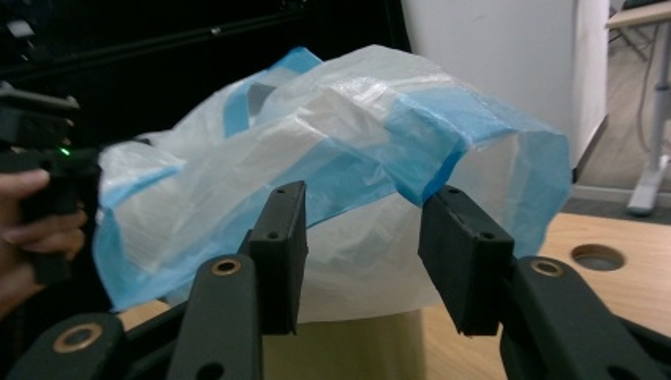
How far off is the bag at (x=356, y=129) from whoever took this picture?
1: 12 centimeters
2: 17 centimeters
1
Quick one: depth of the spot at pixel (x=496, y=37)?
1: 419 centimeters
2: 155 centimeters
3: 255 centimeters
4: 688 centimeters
2
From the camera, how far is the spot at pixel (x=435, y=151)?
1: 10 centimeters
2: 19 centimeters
1
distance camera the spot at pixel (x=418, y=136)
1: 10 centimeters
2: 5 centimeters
1
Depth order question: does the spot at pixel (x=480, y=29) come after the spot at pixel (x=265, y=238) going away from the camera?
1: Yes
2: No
1
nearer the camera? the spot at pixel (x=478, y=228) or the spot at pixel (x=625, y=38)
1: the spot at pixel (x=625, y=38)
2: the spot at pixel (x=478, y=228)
2
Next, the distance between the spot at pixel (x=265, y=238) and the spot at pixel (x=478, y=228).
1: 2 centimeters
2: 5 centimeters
2
